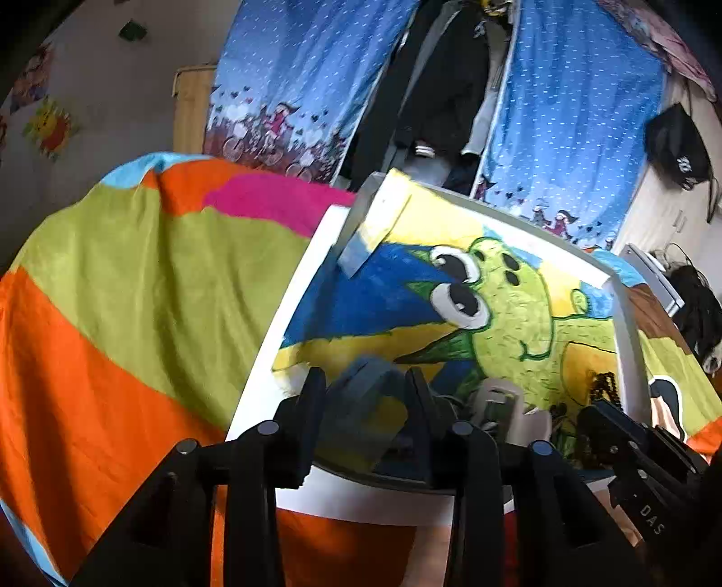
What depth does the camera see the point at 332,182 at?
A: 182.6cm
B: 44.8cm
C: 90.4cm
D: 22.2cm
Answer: C
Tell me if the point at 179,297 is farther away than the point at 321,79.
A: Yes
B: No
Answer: B
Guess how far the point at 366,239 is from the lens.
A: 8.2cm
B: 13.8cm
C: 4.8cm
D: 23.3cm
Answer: D
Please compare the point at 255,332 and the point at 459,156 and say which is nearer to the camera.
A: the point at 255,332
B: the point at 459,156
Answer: A
